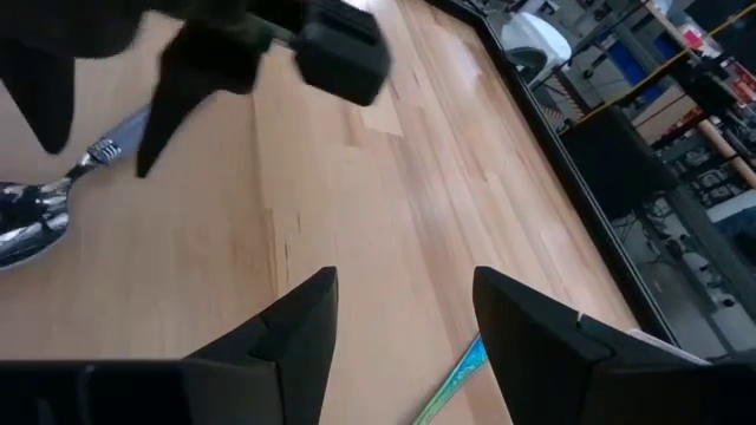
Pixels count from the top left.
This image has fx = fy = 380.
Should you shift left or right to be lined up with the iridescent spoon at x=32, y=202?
left

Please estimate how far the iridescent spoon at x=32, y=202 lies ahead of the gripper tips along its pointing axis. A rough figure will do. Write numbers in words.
five centimetres

